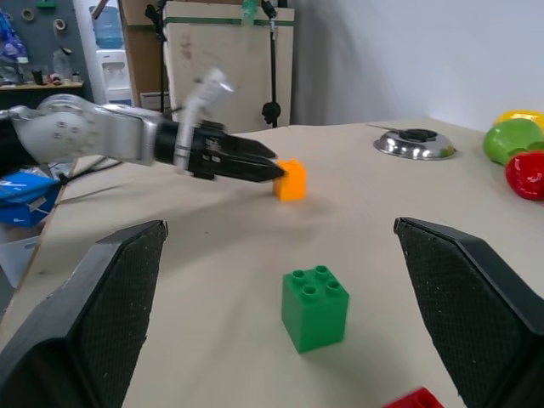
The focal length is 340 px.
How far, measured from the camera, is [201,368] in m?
0.20

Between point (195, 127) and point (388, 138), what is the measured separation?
1.254ft

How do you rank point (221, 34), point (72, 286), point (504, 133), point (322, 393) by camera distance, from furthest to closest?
point (221, 34), point (504, 133), point (322, 393), point (72, 286)

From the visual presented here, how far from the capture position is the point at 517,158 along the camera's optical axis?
0.42 metres

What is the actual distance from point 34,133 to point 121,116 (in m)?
0.08

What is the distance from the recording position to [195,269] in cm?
28.1

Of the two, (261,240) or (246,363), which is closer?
(246,363)

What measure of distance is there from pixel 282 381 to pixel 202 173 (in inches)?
9.10

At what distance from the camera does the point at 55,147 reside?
0.33m

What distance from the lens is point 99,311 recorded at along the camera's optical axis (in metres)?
0.06

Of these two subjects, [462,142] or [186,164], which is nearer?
[186,164]

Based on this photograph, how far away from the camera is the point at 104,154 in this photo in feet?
1.15

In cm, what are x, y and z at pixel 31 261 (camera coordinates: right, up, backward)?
(-20.8, -5.2, -29.1)

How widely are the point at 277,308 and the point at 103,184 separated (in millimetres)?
318

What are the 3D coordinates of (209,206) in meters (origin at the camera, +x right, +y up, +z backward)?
(-0.068, -0.004, -0.386)

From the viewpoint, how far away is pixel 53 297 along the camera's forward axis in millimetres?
62

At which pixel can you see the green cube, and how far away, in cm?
(314,308), 19.4 cm

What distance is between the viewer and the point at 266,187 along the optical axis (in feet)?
1.43
